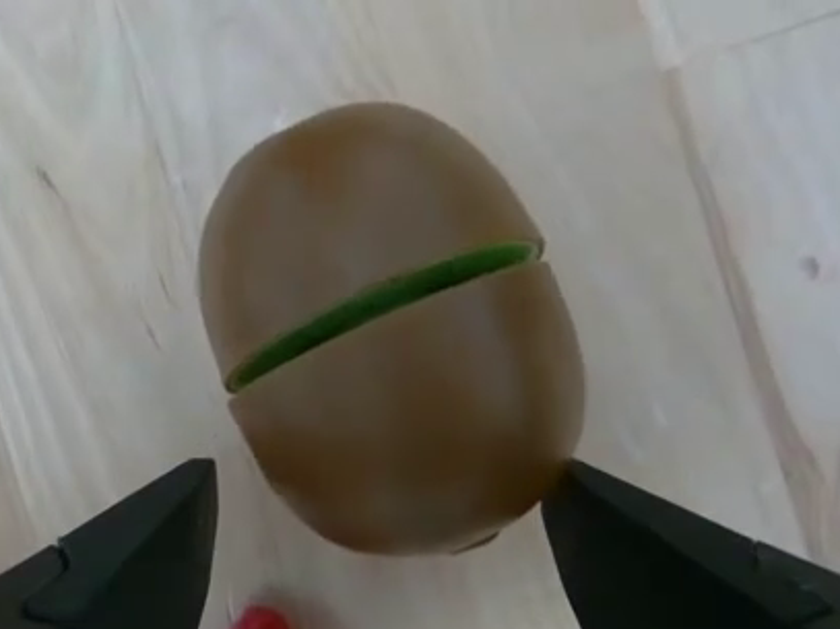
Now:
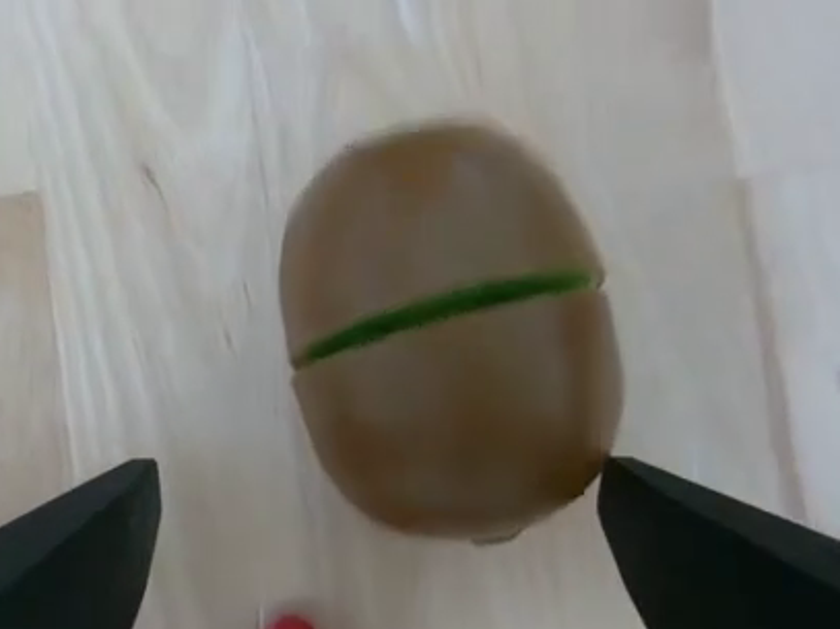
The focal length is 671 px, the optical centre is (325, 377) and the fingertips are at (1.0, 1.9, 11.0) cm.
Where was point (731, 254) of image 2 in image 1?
[669, 153]
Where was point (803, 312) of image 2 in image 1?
[757, 203]
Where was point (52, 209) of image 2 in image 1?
out of view
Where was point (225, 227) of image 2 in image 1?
[131, 220]
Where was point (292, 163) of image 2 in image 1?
[188, 145]
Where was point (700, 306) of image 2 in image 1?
[642, 215]
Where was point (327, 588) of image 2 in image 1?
[293, 577]
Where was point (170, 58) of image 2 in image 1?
[47, 56]
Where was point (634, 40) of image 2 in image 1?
out of view
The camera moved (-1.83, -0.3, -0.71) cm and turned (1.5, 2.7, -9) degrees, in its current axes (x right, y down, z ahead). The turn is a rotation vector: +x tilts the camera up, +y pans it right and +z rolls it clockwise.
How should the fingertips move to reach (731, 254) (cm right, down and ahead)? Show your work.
Match in image 1: (669, 153)
Lens distortion: small
Without the rotation = (669, 153) rotated by (-1.5, -2.7, 9) degrees = (656, 229)
Shift in x = 656 - 731 = -75 px
Pixels from centre = 656 - 325 = 331 px
Depth = (focal length * move right - pixels from centre * move ahead) / shift = (671 * (-1.83) - 331 * (-0.71)) / (-75) = (-1227.93 - (-235.01)) / (-75) = -992.92 / (-75) = 13.2 cm
Right of the camera = (x - centre x) * depth / focal length = (731 - 325) * 13.2 / 671 = 8.0 cm
Down from the camera = (y - centre y) * depth / focal length = (254 - 377) * 13.2 / 671 = -2.4 cm
Offset = (right, down, depth) - fingertips = (8.0, -2.4, 13.2) - (1.0, 1.9, 11.0) = (7.0, -4.3, 2.2) cm
Between the fingers? no
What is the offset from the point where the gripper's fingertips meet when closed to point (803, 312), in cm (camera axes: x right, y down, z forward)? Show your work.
Match in image 1: (757, 203)
Lens distortion: small
Without the rotation = (757, 203) rotated by (-1.5, -2.7, 9) degrees = (731, 291)
Shift in x = 731 - 803 = -72 px
Pixels from centre = 731 - 325 = 406 px
Depth = (focal length * move right - pixels from centre * move ahead) / shift = (671 * (-1.83) - 406 * (-0.71)) / (-72) = (-1227.93 - (-288.26)) / (-72) = -939.67 / (-72) = 13.1 cm
Right of the camera: about 9.5 cm
Down from the camera: about -1.3 cm
Offset = (right, down, depth) - fingertips = (9.5, -1.3, 13.1) - (1.0, 1.9, 11.0) = (8.5, -3.2, 2.1) cm
Between the fingers? no
